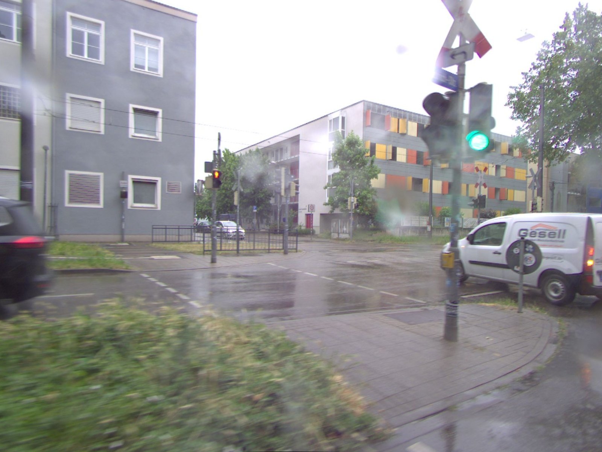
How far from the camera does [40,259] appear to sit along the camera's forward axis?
485 cm

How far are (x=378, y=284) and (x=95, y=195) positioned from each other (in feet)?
56.3

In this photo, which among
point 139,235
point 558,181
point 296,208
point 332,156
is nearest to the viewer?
point 139,235

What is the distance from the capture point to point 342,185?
30.3 metres

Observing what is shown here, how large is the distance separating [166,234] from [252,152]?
81.4ft

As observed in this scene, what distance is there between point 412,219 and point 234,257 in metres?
23.2

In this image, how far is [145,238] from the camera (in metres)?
20.9

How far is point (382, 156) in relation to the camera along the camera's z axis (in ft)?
121

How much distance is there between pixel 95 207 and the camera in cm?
1972

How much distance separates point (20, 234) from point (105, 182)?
55.4 feet

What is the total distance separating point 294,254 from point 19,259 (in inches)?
384

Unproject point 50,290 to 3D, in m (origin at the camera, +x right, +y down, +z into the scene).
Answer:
(-3.38, 0.84, 4.90)

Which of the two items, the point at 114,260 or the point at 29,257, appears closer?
the point at 29,257

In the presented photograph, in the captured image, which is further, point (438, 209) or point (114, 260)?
point (438, 209)

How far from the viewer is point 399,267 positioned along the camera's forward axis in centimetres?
1151

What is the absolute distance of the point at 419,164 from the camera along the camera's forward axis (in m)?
39.8

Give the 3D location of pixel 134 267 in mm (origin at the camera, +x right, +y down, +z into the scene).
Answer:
(-4431, 1072, 9742)

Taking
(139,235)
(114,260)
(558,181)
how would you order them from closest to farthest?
(114,260) → (139,235) → (558,181)

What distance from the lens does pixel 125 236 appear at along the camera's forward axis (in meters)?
20.5

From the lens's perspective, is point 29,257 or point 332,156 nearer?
point 29,257

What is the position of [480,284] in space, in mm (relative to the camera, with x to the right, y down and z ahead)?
(4432, 1382, 9269)

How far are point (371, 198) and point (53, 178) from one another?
23.5 meters

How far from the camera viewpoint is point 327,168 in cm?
3873
